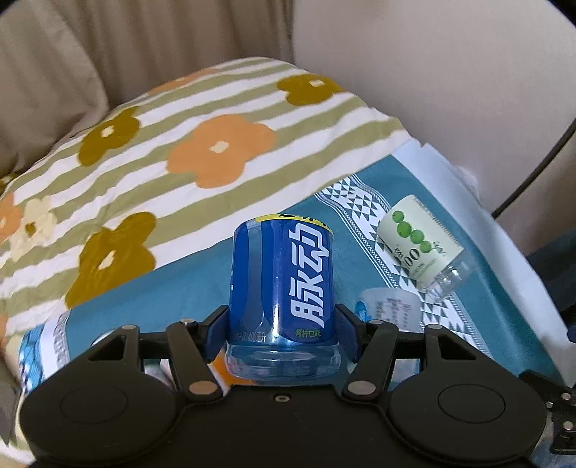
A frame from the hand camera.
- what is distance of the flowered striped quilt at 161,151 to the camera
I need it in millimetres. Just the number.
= 655
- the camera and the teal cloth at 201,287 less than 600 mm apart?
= Yes.
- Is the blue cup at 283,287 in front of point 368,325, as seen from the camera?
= No.
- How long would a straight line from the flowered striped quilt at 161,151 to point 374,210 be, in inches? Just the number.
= 23.8
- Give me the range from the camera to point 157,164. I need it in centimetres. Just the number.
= 63.2
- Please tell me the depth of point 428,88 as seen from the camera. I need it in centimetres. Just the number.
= 60.8
